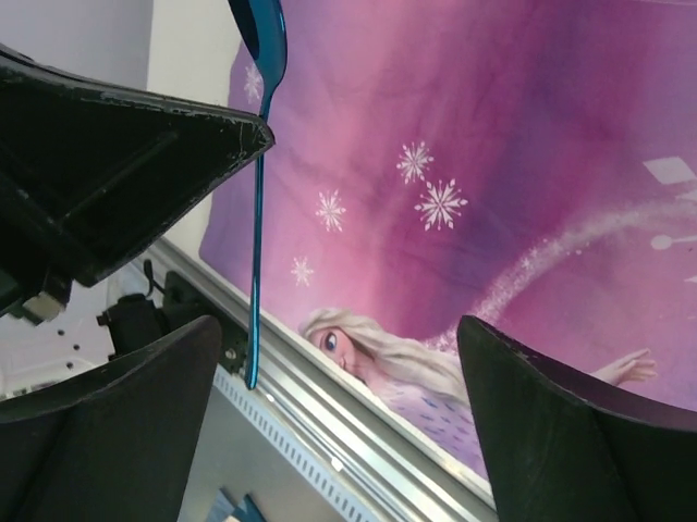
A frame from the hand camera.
How far back from the lens is the point at <530, 481>? Round it.
9 cm

I'd like the distance from the camera to the point at <296, 340>. Round it.
50 cm

Distance of the point at <395, 471> from the lens? Round it.
43 cm

The point at <393, 115> farther than the point at <673, 344> by? Round it.
10 cm

Estimate the camera's range to the point at <588, 351>. Round it.
30 cm

Distance, the point at <63, 197> to the point at <673, 344>? Round it.
34 cm

